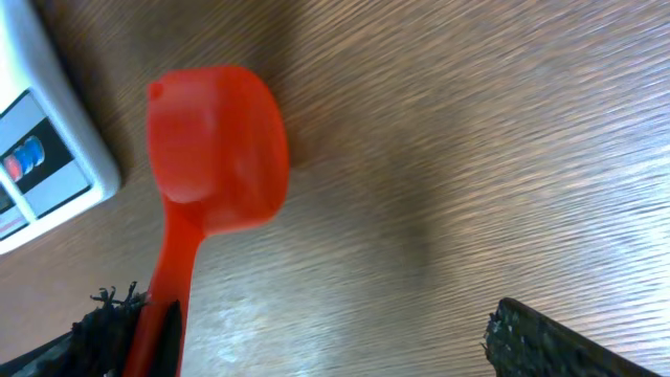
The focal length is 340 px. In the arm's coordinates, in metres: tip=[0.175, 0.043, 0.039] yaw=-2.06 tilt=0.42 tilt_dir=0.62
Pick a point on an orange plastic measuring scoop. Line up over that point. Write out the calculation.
Orange plastic measuring scoop: at (215, 127)
Where the gripper would land: (378, 245)
Error right in the picture ≈ -0.040 m
Error up in the picture ≈ 0.050 m
Picture right, in the arm's axes = (cos(yaw), sin(yaw)) = (cos(-2.06), sin(-2.06)) = (-0.470, -0.883)
Picture up, in the arm's axes = (-sin(yaw), cos(yaw)) = (0.883, -0.470)
Move = error right × picture right + error up × picture up = -0.040 × (-0.470, -0.883) + 0.050 × (0.883, -0.470) = (0.063, 0.012) m
Goal = tip + move = (0.175, 0.043) + (0.063, 0.012) = (0.238, 0.055) m
Distance to move = √(0.063² + 0.012²) = 0.064 m
Lined up already (within 0.02 m)? 0.064 ≥ 0.02, so no
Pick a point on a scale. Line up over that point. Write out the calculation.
Scale: at (59, 173)
Where the gripper would land: (378, 245)
Error right in the picture ≈ -0.173 m
Error up in the picture ≈ 0.021 m
Picture right, in the arm's axes = (cos(yaw), sin(yaw)) = (cos(-2.06), sin(-2.06)) = (-0.470, -0.883)
Picture up, in the arm's axes = (-sin(yaw), cos(yaw)) = (0.883, -0.470)
Move = error right × picture right + error up × picture up = -0.173 × (-0.470, -0.883) + 0.021 × (0.883, -0.470) = (0.100, 0.143) m
Goal = tip + move = (0.175, 0.043) + (0.100, 0.143) = (0.275, 0.186) m
Distance to move = √(0.100² + 0.143²) = 0.174 m
Lined up already (within 0.02 m)? 0.174 ≥ 0.02, so no
